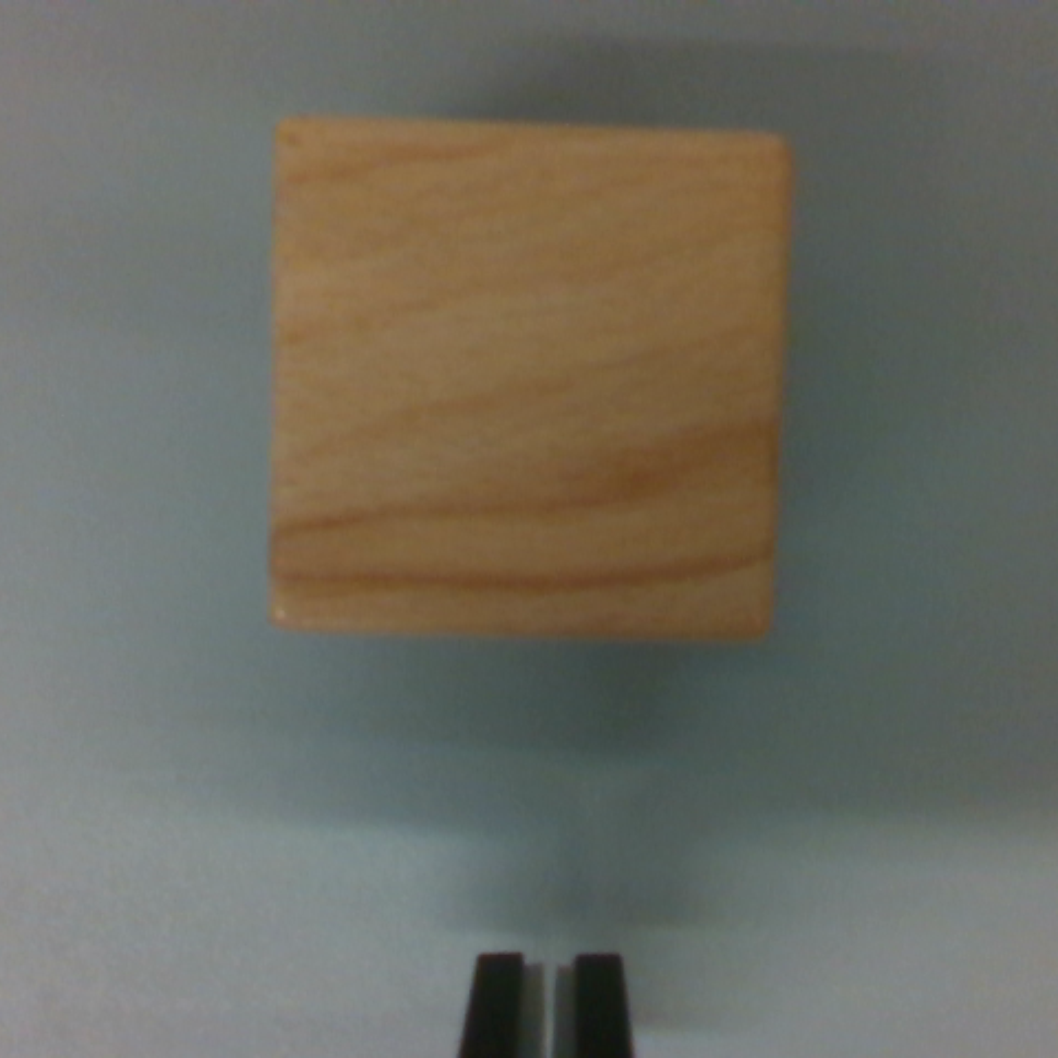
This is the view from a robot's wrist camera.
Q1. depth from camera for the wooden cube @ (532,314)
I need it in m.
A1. Maybe 0.118 m.

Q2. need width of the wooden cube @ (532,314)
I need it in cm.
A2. Around 4.4 cm across.

